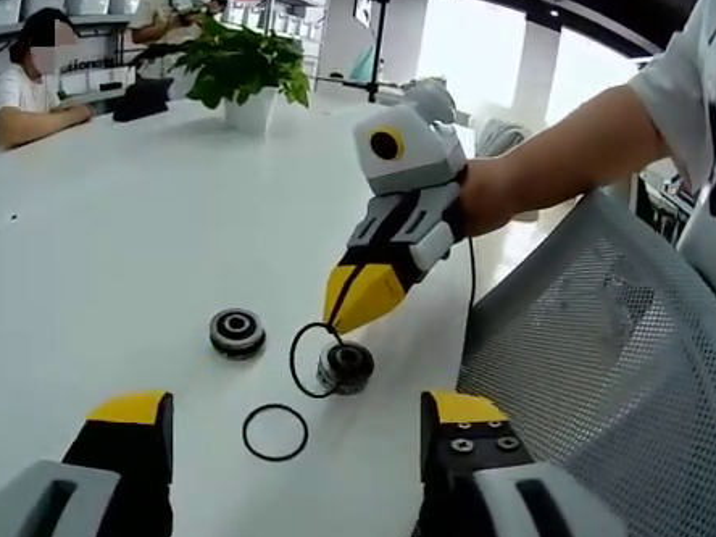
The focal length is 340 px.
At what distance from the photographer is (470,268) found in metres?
0.44

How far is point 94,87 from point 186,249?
2369 millimetres

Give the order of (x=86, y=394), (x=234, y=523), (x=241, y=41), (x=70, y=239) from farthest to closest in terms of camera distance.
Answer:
(x=241, y=41)
(x=70, y=239)
(x=86, y=394)
(x=234, y=523)

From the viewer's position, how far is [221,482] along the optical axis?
16.7 cm

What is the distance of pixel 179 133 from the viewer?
742 millimetres

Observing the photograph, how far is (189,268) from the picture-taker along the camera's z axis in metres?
0.33

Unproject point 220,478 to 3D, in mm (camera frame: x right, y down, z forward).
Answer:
(-79, 132, 169)

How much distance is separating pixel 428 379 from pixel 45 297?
37.2cm

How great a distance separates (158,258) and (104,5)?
2.19 metres

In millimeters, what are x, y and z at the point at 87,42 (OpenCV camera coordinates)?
(-1974, -1681, 1515)

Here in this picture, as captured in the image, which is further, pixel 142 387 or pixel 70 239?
pixel 70 239

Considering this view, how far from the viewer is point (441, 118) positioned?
0.770 feet

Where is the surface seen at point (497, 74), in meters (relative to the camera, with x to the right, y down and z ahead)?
(2.085, -2.656, 3.999)

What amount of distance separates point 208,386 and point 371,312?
132 millimetres

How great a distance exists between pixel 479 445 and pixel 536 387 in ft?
0.64

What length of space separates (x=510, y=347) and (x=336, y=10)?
5493 mm

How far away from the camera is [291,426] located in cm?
21.3

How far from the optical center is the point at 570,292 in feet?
0.86

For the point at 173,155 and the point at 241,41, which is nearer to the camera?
the point at 173,155

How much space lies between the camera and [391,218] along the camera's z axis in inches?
10.14

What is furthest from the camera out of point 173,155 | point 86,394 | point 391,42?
point 391,42

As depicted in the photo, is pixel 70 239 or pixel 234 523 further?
pixel 70 239

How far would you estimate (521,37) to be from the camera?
3.63 metres
